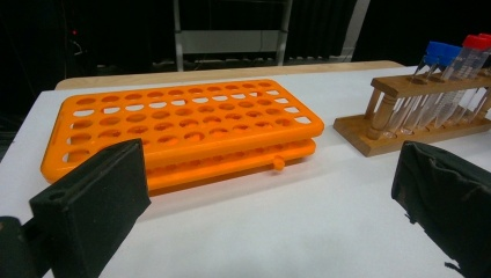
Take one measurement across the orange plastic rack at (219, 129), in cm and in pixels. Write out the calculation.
Physical size ~ 24.1 cm
Edge pixels: (46, 149), (323, 125)
Apparent size = sqrt((323 - 46)**2 + (149 - 125)**2) = 278 px
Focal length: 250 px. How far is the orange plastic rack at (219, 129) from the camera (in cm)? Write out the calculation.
Distance from the camera = focal length * physical size / apparent size = 250 * 24.1 / 278 = 21.7 cm
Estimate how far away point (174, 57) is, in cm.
215.2
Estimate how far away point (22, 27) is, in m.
1.041
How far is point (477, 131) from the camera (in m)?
0.361
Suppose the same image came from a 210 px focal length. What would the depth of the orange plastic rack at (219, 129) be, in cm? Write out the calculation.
Distance from the camera = focal length * physical size / apparent size = 210 * 24.1 / 278 = 18.2 cm
